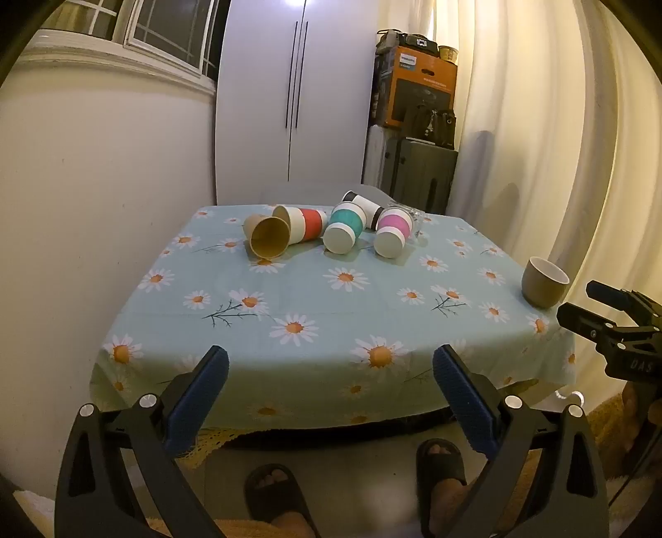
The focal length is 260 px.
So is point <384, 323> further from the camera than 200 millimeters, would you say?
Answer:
yes
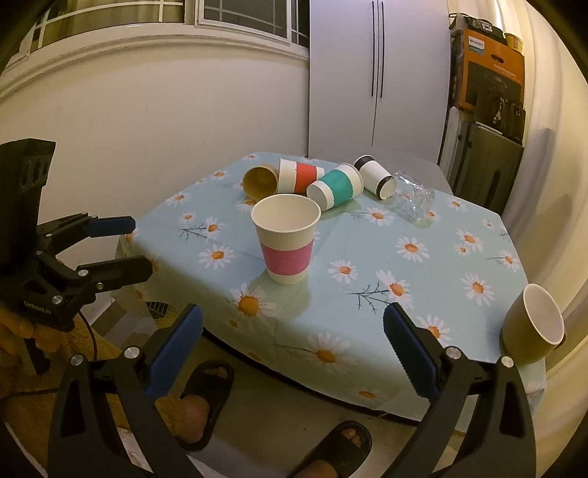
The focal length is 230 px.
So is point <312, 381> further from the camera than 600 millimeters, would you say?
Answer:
no
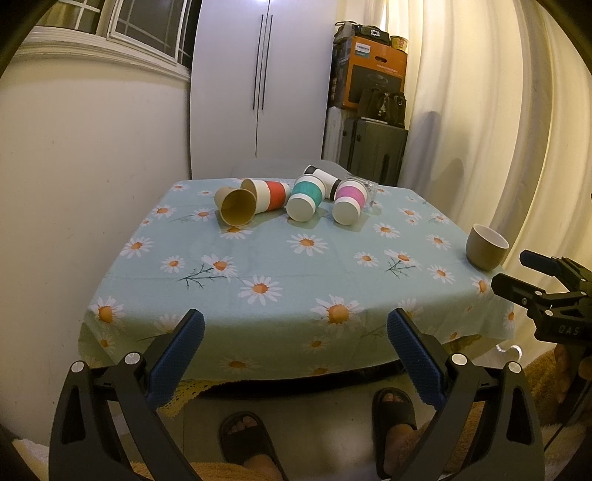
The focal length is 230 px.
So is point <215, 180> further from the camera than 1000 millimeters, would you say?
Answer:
no
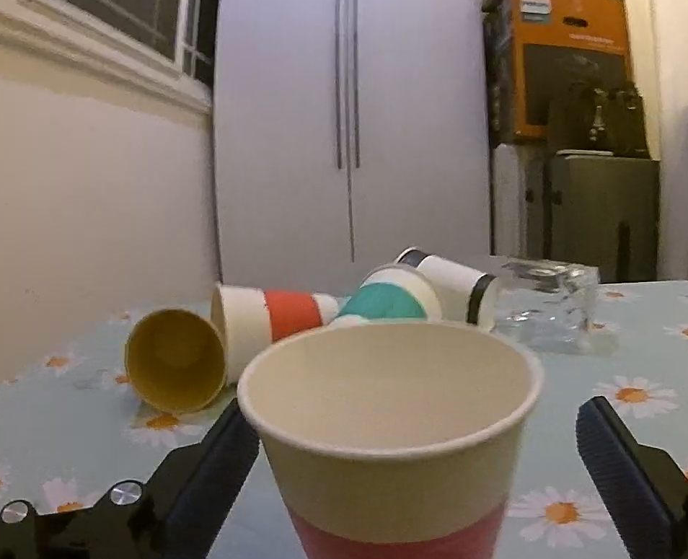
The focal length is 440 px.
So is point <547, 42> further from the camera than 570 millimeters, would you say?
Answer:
yes
